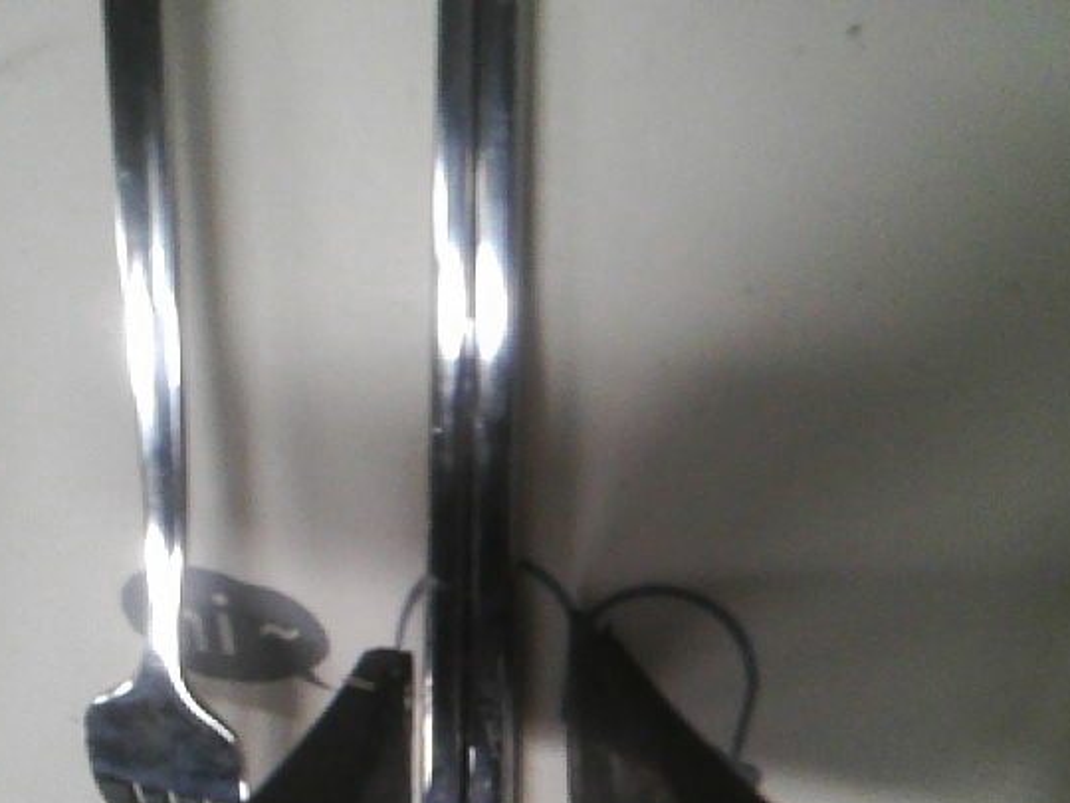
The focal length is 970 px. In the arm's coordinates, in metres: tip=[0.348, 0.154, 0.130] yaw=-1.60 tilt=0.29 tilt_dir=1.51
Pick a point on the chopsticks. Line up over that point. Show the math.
Chopsticks: pixel (474, 476)
Where the gripper would land: (524, 666)
Offset right in the picture ≈ -0.006 m
Offset up in the picture ≈ 0.026 m
Picture right, in the arm's axes = (cos(yaw), sin(yaw)) = (cos(-1.60), sin(-1.60)) = (-0.029, -1.000)
Picture up, in the arm's axes = (-sin(yaw), cos(yaw)) = (1.000, -0.029)
Move = offset right × picture right + offset up × picture up = -0.006 × (-0.029, -1.000) + 0.026 × (1.000, -0.029) = (0.026, 0.005) m
New position = tip + move = (0.348, 0.154) + (0.026, 0.005) = (0.374, 0.159) m
Distance to move = √(0.026² + 0.005²) = 0.026 m
Already lined up (within 0.02 m)? 0.026 ≥ 0.02, so no
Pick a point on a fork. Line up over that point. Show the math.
Fork: pixel (153, 514)
Where the gripper would land: (524, 666)
Offset right in the picture ≈ -0.050 m
Offset up in the picture ≈ 0.020 m
Picture right, in the arm's axes = (cos(yaw), sin(yaw)) = (cos(-1.60), sin(-1.60)) = (-0.029, -1.000)
Picture up, in the arm's axes = (-sin(yaw), cos(yaw)) = (1.000, -0.029)
Move = offset right × picture right + offset up × picture up = -0.050 × (-0.029, -1.000) + 0.020 × (1.000, -0.029) = (0.021, 0.049) m
New position = tip + move = (0.348, 0.154) + (0.021, 0.049) = (0.369, 0.203) m
Distance to move = √(0.021² + 0.049²) = 0.053 m
Already lined up (within 0.02 m)? 0.053 ≥ 0.02, so no
